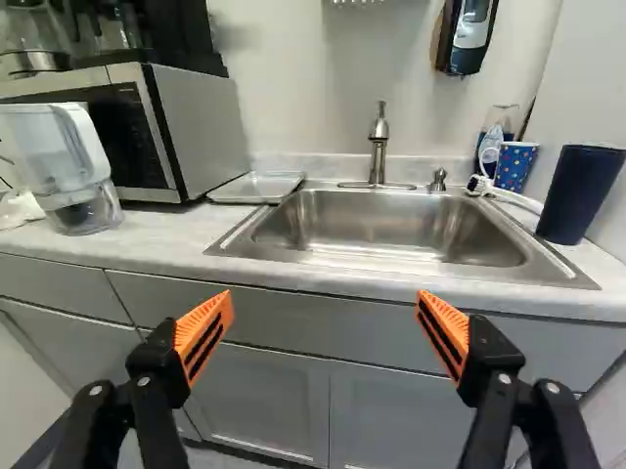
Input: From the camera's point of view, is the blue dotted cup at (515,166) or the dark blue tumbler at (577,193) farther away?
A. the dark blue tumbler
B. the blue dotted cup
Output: B
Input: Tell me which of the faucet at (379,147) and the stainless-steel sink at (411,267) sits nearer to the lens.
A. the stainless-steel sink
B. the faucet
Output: A
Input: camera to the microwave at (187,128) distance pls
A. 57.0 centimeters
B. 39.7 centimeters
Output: A
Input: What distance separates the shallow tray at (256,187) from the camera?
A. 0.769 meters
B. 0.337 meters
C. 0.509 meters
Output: A
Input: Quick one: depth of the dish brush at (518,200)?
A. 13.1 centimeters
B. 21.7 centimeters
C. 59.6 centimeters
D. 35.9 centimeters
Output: C
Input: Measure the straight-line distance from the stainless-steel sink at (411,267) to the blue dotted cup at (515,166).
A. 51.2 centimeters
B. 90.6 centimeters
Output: A
